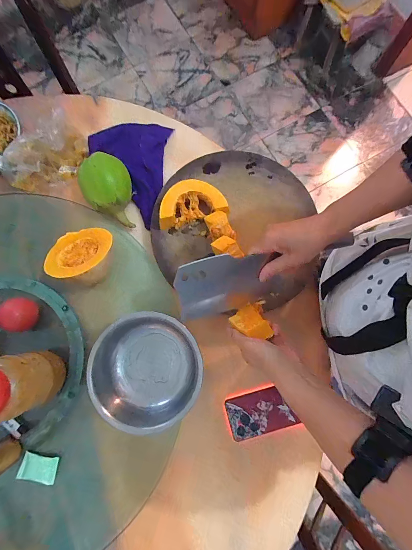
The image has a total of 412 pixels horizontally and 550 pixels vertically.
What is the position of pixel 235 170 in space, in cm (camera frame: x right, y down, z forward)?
(6.5, -23.1, 56.8)

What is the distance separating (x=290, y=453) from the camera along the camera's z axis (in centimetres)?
52.4

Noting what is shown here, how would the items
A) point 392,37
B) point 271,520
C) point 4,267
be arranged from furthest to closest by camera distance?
1. point 392,37
2. point 4,267
3. point 271,520

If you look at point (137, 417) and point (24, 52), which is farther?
point (24, 52)

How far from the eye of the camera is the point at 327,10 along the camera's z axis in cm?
132.2

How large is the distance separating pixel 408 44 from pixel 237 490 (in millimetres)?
2213

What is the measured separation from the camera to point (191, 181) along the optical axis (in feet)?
1.687

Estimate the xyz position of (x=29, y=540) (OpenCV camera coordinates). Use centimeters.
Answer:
(-32.5, 48.7, 47.0)

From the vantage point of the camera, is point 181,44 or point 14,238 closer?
point 14,238

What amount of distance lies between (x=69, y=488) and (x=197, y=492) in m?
0.244

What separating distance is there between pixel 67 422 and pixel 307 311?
1.779ft

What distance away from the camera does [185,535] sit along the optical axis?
0.466 m

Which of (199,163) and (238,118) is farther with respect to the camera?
(238,118)

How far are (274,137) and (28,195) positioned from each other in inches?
52.73

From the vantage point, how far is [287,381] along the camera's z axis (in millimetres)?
347

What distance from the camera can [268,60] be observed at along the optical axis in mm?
1577

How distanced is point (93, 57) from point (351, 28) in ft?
4.873

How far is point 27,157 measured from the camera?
0.565m

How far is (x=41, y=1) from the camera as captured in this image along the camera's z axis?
1.630 meters

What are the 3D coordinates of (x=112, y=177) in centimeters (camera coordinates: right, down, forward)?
(-19.1, -19.8, 52.3)

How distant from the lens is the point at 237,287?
0.426 m

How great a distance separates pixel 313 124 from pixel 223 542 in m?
1.780

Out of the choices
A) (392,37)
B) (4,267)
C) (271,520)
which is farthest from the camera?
(392,37)
